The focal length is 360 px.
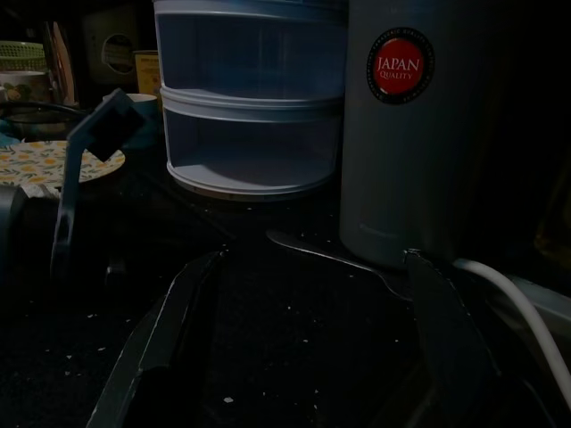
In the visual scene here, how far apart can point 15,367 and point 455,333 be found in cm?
22.6

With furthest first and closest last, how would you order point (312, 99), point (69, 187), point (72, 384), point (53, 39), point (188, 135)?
point (53, 39)
point (188, 135)
point (312, 99)
point (69, 187)
point (72, 384)

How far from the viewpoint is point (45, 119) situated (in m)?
0.579

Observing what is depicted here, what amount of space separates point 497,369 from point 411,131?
0.670 ft

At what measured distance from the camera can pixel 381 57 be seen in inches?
9.38

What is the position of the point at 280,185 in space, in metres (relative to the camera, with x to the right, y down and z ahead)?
(-0.005, -0.025, 0.418)

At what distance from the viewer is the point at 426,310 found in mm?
92

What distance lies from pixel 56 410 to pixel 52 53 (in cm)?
62.0

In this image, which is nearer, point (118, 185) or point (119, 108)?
point (119, 108)

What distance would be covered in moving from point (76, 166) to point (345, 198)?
0.208 meters

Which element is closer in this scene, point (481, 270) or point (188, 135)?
point (481, 270)

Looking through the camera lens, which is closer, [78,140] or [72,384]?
[72,384]

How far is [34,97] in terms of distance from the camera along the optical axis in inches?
27.29

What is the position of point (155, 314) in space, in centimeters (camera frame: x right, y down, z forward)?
(-2.8, 2.3, 7.7)

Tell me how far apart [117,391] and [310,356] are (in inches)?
6.70

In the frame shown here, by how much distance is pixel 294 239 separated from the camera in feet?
1.109

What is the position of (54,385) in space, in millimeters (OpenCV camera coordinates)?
(-120, 94, 186)

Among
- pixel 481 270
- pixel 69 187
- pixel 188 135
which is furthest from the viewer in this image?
pixel 188 135

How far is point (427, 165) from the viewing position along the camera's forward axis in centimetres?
25.1

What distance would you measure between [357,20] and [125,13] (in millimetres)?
515

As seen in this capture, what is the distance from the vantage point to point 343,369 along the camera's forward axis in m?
0.208

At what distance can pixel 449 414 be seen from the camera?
7.4 centimetres

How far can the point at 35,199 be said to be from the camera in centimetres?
24.3
